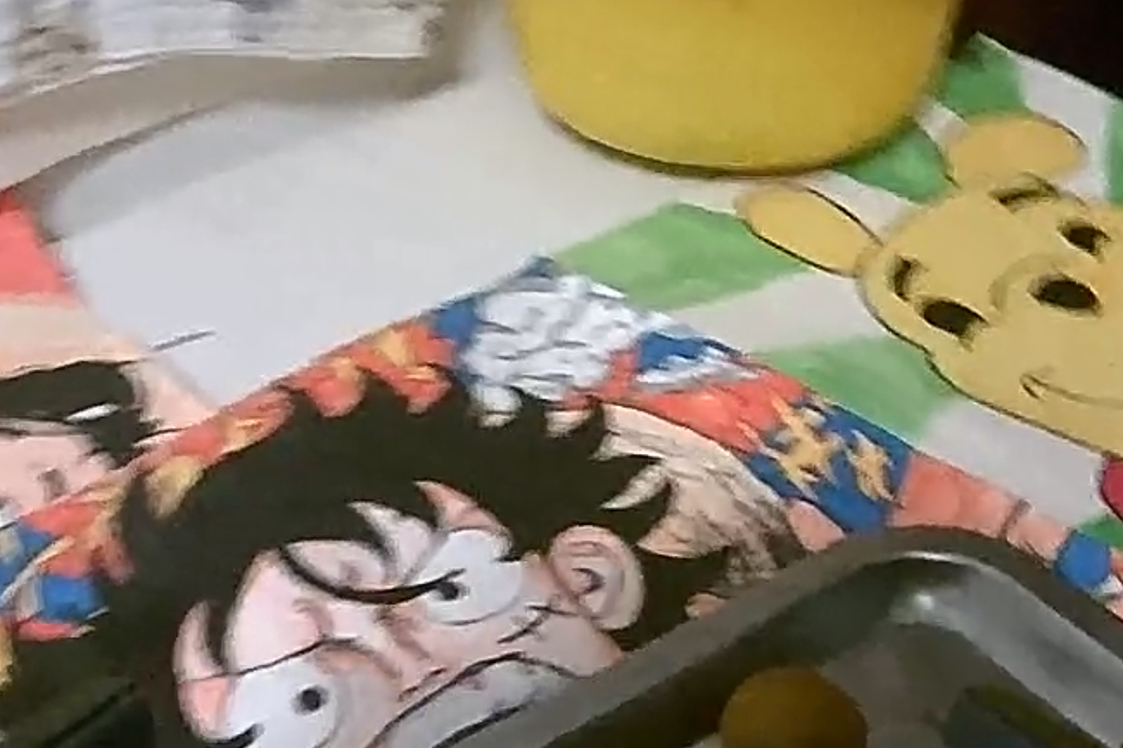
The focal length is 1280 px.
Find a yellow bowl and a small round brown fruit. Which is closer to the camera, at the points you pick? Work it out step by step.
Yellow bowl: pixel (743, 71), depth ~ 42.7 cm
Small round brown fruit: pixel (792, 726), depth ~ 24.7 cm
Compare the depths: 24.7 < 42.7
Closer to the camera: small round brown fruit
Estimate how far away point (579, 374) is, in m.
0.383
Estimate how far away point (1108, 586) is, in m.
0.284
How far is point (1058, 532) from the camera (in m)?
0.301
